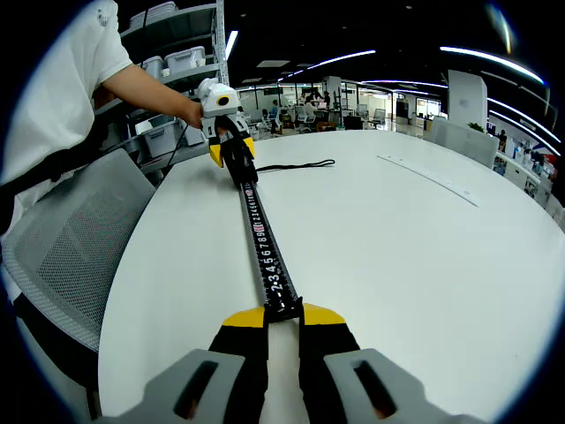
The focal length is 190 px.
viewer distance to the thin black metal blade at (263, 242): 181 mm
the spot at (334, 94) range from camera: 4682 mm
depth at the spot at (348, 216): 226 mm
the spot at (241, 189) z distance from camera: 303 mm
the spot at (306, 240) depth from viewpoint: 196 mm
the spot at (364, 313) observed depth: 120 mm
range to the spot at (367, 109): 4872 mm
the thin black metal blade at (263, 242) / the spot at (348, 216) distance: 113 mm
